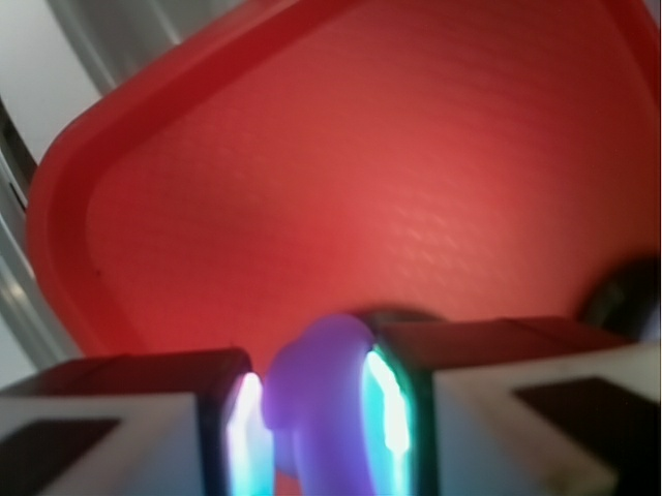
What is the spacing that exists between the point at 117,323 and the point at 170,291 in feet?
0.10

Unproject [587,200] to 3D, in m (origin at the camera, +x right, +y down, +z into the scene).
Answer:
(0.129, -0.025, 0.152)

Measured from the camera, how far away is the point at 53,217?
146 millimetres

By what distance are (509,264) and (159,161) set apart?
0.547 ft

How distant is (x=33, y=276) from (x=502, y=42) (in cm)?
24.2

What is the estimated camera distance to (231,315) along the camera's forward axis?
0.520 feet

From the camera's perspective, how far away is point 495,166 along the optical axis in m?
0.15

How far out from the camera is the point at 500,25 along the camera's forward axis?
0.14 m

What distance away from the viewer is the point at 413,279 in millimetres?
157

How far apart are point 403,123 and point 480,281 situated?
8.1 cm

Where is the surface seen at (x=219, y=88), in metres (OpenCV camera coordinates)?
(-0.041, -0.071, 0.145)

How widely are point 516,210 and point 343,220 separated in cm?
8.0

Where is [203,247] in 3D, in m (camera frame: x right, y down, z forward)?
(-0.051, -0.002, 0.155)

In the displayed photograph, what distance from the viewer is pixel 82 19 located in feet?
0.48

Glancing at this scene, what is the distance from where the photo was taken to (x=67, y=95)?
0.487ft

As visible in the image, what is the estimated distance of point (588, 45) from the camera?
0.14 m

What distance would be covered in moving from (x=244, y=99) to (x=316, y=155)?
0.04 m

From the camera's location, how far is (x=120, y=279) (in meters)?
0.16
